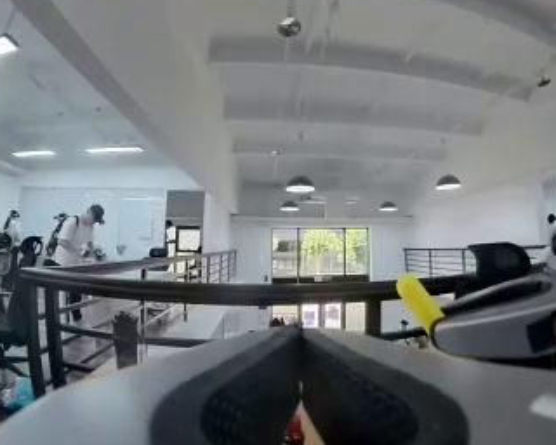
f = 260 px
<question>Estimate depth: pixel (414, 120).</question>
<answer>4.57 metres</answer>
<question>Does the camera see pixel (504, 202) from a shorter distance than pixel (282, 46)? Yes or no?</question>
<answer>No</answer>
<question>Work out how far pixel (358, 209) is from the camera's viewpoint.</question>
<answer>6.25 metres</answer>
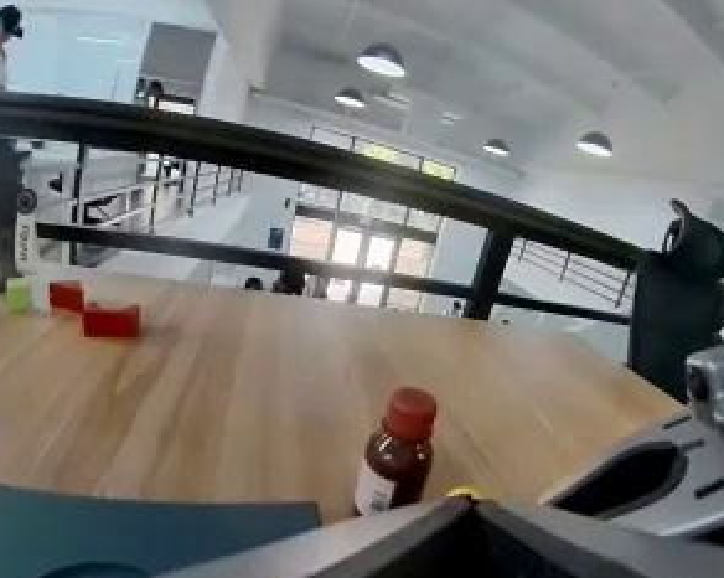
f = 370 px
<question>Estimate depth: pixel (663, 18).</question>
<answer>2.71 metres</answer>
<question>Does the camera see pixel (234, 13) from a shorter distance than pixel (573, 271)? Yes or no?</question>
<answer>Yes</answer>
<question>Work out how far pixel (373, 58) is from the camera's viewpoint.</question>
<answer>3.55 metres</answer>
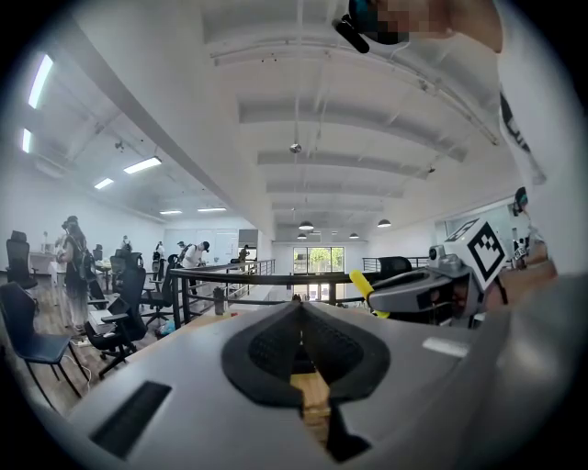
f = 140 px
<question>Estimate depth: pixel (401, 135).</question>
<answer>2.10 metres</answer>
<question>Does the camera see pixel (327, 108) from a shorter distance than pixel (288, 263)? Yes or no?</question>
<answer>Yes</answer>
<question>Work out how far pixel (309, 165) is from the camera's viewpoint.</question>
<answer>3.70 metres</answer>
